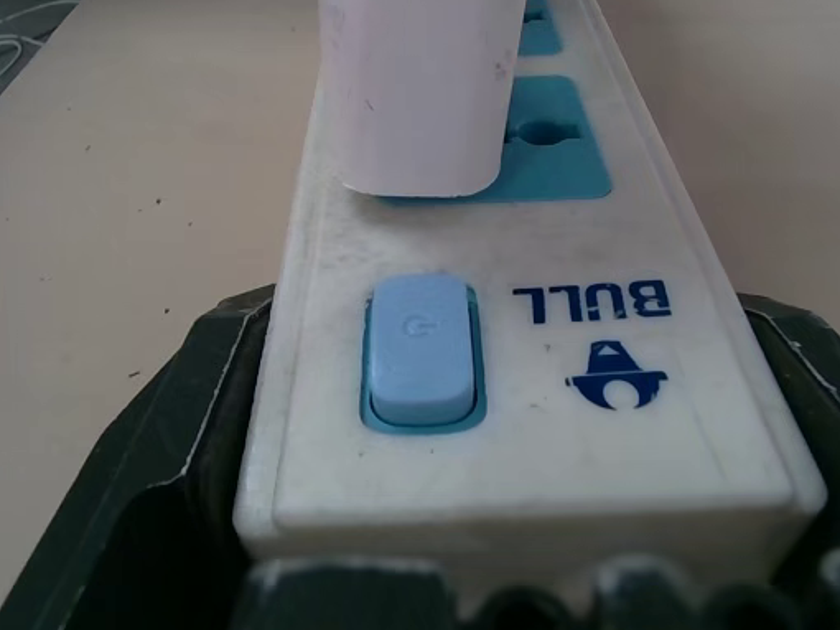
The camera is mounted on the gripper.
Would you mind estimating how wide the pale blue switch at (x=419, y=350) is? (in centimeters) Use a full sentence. Side to side, the width of the pale blue switch at (x=419, y=350) is about 1.2 cm.
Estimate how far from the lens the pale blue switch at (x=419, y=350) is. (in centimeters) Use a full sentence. Along the camera's viewing axis, the pale blue switch at (x=419, y=350) is 6.9 cm out.
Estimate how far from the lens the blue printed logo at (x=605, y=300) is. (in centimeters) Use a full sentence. The z-distance from the camera to the blue printed logo at (x=605, y=300) is 7.6 cm.
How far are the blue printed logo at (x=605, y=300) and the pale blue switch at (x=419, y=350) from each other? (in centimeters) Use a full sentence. The real-world distance between the blue printed logo at (x=605, y=300) and the pale blue switch at (x=419, y=350) is approximately 2.3 cm.
